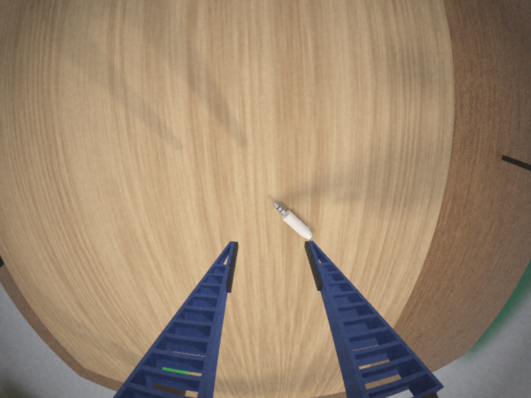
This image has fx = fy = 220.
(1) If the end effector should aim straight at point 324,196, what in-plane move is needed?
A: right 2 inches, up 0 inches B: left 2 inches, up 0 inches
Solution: A
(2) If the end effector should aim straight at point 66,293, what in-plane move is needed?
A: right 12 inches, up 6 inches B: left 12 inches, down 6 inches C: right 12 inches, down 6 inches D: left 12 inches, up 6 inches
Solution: B
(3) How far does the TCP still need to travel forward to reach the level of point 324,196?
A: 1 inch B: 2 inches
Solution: B
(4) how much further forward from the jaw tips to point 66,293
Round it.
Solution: 2 inches
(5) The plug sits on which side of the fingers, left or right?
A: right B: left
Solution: A
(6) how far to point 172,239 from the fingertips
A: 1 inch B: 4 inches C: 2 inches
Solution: B
